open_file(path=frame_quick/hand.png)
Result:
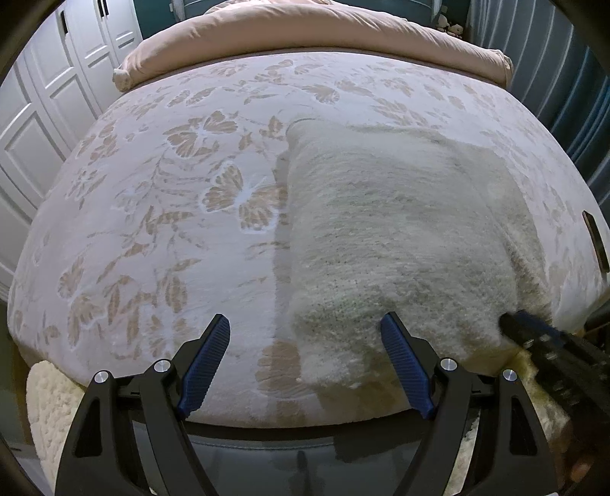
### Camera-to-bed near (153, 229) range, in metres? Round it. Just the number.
0.22

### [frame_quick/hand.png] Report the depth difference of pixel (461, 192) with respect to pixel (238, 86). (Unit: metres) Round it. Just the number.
-0.22

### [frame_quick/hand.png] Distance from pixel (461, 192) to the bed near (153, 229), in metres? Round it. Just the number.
0.31

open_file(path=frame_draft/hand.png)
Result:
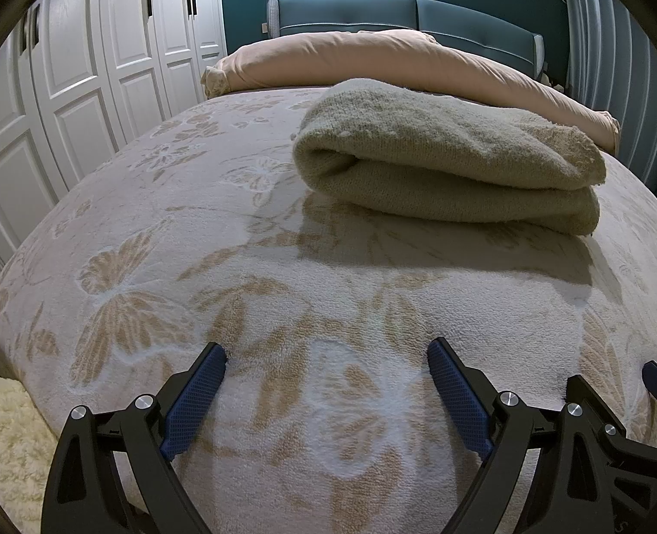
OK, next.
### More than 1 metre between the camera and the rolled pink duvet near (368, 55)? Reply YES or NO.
NO

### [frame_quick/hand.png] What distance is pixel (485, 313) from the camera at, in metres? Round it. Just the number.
0.13

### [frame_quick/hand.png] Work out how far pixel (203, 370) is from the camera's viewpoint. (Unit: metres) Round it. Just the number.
0.08

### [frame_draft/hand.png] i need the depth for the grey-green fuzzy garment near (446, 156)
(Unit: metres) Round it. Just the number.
0.13

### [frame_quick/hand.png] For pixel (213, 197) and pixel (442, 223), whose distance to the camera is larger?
pixel (213, 197)

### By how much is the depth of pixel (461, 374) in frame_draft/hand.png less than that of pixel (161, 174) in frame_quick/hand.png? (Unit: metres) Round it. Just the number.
0.18

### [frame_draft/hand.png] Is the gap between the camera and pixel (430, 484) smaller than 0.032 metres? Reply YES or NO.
NO

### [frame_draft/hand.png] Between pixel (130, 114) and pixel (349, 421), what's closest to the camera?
pixel (349, 421)

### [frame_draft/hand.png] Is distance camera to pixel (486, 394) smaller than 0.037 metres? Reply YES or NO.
NO

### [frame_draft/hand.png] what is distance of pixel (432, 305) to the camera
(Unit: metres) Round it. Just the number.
0.12

